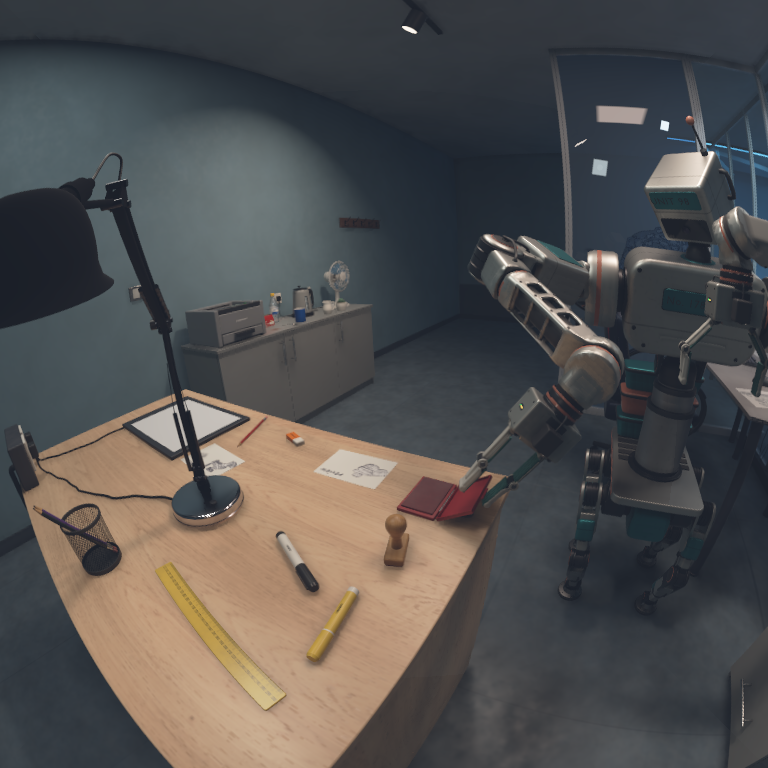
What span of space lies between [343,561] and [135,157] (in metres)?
2.41

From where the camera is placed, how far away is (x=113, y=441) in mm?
898

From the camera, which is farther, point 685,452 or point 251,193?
point 251,193

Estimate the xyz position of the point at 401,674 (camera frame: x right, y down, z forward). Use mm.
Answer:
(20, 332, 338)

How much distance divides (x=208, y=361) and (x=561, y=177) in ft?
17.98

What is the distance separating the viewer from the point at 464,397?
303.0 cm

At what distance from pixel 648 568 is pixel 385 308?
368.9 cm

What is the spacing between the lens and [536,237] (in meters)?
5.22

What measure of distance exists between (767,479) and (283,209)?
394.0 centimetres

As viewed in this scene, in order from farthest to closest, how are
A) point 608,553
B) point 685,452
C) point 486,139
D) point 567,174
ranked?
point 486,139 → point 567,174 → point 608,553 → point 685,452

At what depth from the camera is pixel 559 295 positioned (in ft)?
2.57

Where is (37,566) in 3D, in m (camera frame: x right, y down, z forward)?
(-1.762, 0.928, 1.152)

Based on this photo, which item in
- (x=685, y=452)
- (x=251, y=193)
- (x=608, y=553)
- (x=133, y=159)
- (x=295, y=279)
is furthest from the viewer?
(x=295, y=279)

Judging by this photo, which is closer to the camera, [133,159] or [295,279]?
[133,159]

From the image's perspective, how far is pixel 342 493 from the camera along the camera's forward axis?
689 mm

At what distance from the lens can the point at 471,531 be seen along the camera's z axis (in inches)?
22.36

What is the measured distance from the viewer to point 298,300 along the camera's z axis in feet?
8.96

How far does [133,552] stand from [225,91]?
2.90 meters

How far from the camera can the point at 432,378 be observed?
3.50 metres

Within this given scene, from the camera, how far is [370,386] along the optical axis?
133.26 inches

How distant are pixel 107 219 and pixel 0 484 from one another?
1.59 meters

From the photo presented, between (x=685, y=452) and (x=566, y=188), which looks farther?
(x=566, y=188)

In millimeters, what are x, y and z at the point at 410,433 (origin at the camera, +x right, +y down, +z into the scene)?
(178, 333, 2495)
